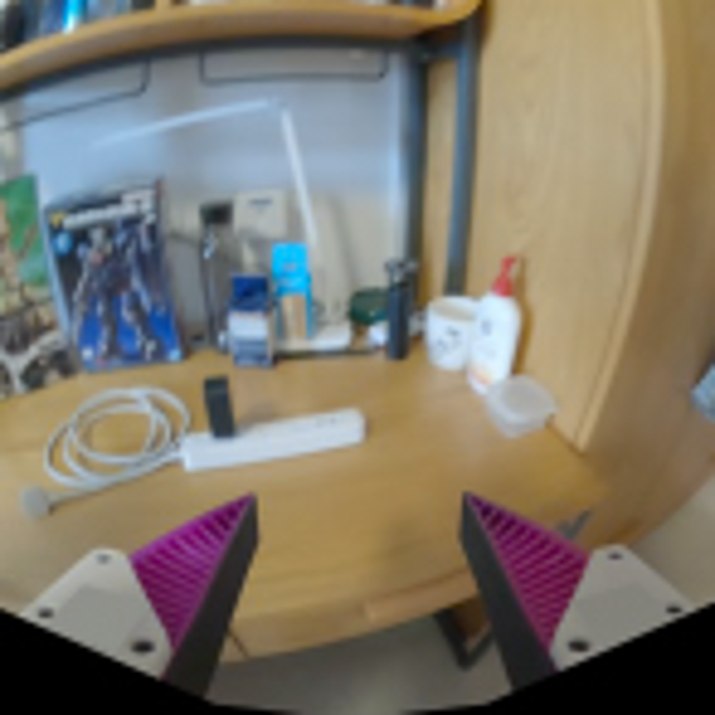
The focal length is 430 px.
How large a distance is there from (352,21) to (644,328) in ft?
1.82

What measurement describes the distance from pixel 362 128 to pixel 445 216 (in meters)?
0.24

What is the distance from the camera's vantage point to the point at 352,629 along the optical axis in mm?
389

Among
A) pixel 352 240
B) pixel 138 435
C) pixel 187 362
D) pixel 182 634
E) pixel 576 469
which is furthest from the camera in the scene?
pixel 352 240

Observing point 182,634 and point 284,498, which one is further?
point 284,498

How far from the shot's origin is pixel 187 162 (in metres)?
0.67

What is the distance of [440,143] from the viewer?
692mm

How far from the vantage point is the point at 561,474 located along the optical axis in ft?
1.54

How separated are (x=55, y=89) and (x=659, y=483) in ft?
4.67

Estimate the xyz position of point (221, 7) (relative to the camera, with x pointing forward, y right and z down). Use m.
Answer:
(0.353, -0.161, -0.412)

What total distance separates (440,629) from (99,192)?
123.7cm

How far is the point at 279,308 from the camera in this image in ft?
2.23

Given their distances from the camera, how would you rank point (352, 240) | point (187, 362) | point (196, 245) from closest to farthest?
point (187, 362) → point (196, 245) → point (352, 240)

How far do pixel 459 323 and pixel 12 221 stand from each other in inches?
28.83

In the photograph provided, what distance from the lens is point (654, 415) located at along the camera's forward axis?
53.0 cm

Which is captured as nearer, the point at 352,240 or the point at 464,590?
the point at 464,590

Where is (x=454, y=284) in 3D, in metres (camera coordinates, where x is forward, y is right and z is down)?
(0.708, 0.167, -0.124)

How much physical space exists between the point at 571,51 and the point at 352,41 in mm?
349

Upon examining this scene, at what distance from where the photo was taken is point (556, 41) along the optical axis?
36.3 cm

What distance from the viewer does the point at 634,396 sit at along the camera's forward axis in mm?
477

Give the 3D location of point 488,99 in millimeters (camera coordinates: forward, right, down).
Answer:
(530, 199, -383)

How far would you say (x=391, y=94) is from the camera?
2.356ft

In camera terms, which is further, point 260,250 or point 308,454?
point 260,250
